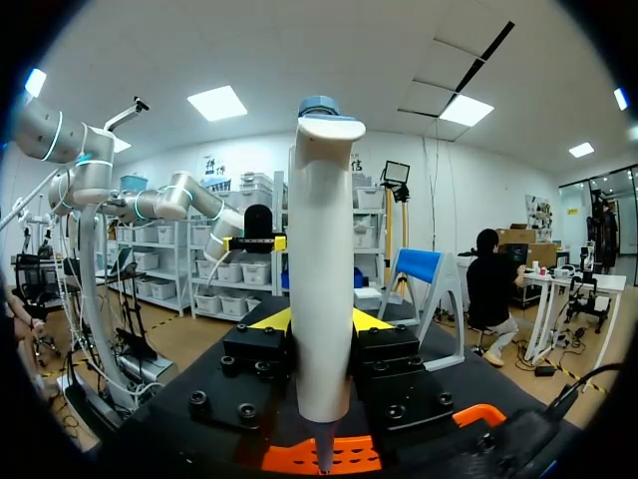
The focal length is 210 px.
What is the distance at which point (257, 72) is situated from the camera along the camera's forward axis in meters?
1.534

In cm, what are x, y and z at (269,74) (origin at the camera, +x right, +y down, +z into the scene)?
(-52.3, -155.2, 158.4)

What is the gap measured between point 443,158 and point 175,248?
3998 mm

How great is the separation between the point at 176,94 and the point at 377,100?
233.3cm

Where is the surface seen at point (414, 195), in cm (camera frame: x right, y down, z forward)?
(126.7, -52.7, 270.5)

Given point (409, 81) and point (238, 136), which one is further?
point (238, 136)

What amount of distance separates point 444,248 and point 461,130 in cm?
179.5

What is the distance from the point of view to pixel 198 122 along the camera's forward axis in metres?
2.261

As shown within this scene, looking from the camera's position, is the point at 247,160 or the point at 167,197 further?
the point at 247,160

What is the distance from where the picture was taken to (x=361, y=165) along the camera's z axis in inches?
108.29

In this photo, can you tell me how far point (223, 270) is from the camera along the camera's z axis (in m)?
2.229

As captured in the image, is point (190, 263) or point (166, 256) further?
point (166, 256)

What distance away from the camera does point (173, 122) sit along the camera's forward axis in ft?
6.891

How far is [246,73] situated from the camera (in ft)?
4.978

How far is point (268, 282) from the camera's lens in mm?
2287

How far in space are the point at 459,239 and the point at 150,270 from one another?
465.3 cm

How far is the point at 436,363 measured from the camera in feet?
1.160
